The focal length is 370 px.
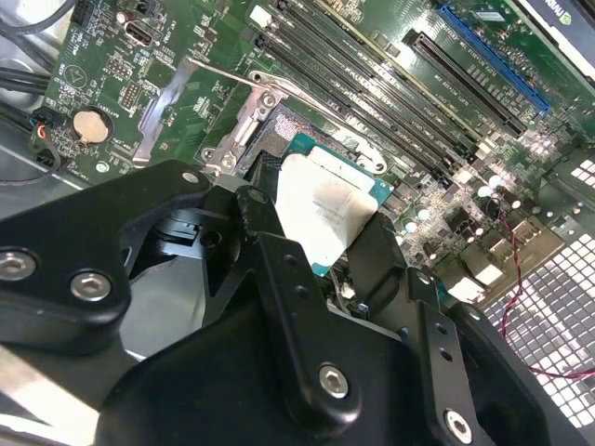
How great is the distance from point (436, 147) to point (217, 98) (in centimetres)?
13.8

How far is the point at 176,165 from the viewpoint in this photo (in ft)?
0.355

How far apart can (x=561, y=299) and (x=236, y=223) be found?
211 millimetres

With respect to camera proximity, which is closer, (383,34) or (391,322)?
(391,322)

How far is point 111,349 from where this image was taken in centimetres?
6.4

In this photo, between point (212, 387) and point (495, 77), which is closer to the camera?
point (212, 387)

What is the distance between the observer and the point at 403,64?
20.8cm

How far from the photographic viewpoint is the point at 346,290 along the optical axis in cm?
27.4

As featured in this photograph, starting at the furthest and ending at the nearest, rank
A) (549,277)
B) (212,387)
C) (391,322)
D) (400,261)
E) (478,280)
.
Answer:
(478,280)
(549,277)
(400,261)
(391,322)
(212,387)

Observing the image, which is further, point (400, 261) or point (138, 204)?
point (400, 261)

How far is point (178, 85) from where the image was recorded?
0.539 ft

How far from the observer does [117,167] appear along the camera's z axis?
0.238m

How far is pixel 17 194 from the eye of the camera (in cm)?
20.5

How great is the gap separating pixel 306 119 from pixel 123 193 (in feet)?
0.500

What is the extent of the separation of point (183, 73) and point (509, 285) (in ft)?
0.789

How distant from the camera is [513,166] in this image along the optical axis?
24.2 centimetres

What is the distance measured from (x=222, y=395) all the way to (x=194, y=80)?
0.629 ft

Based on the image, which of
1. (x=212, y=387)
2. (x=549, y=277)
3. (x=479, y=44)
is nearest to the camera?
(x=212, y=387)

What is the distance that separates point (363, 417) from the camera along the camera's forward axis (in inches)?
2.68

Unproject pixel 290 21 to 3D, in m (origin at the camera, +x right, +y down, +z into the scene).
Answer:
(-0.003, -0.105, 0.193)

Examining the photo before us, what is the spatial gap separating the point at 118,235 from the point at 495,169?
24.0 centimetres

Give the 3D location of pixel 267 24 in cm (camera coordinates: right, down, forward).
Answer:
(-1.5, -9.9, 18.4)

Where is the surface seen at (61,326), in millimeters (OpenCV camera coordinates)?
(-37, 17, 57)
